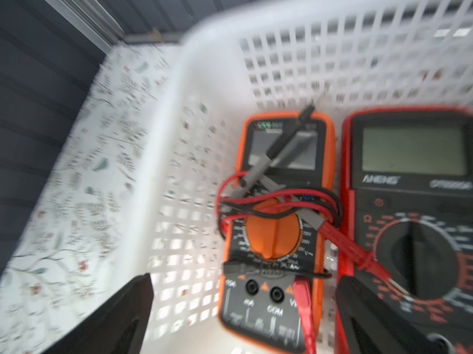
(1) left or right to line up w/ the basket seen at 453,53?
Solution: right
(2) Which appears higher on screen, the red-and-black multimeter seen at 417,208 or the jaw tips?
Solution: the red-and-black multimeter seen at 417,208
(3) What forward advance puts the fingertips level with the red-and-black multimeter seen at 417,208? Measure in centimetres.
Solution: 5.0cm
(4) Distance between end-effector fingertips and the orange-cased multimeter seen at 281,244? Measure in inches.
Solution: 2.1in
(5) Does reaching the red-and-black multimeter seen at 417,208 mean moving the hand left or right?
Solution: right
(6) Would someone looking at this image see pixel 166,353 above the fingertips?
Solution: no
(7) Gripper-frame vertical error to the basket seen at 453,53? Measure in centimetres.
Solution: 9.6cm up
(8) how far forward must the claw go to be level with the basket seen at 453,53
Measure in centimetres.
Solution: 9.5cm
